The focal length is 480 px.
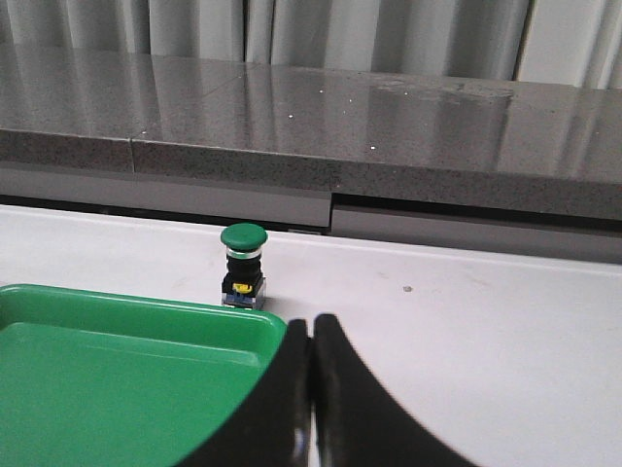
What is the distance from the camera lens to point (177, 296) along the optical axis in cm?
43.8

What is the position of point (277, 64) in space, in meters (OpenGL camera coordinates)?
(-0.064, 0.325, -0.992)

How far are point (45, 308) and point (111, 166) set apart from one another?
20.1 cm

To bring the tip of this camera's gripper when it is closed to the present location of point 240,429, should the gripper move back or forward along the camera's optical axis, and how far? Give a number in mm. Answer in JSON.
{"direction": "back", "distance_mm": 47}

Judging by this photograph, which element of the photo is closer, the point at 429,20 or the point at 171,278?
the point at 171,278

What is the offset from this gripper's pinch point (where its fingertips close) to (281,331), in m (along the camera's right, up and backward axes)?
(-0.023, -0.051, -0.246)

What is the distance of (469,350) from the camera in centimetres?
39.3

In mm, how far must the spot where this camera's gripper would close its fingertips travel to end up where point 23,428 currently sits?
275

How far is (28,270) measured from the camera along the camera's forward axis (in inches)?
18.30

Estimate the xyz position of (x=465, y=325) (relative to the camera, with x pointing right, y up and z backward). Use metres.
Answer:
(0.137, -0.090, -0.421)

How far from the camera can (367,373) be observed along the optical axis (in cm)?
8.6

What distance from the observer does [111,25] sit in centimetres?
104.8

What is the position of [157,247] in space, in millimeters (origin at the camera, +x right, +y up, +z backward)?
(-162, -27, -516)

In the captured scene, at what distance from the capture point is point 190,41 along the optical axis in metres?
1.017

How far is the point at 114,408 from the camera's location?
1.048ft

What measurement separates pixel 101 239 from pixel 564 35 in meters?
0.901

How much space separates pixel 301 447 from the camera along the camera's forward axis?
6.5cm

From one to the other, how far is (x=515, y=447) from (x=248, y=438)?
0.306 meters

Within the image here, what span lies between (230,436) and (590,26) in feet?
3.530

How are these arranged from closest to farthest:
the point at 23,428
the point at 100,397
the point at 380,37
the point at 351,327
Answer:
the point at 23,428 < the point at 100,397 < the point at 351,327 < the point at 380,37

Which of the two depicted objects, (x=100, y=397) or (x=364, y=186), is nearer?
(x=100, y=397)

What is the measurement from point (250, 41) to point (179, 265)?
2.115ft

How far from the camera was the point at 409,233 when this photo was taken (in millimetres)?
549

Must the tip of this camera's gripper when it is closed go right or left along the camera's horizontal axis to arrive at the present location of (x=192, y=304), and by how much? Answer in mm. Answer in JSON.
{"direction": "left", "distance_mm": 95}

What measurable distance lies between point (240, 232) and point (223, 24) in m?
0.727

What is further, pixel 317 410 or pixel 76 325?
pixel 76 325

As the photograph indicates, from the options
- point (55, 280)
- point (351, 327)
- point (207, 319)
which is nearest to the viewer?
point (207, 319)
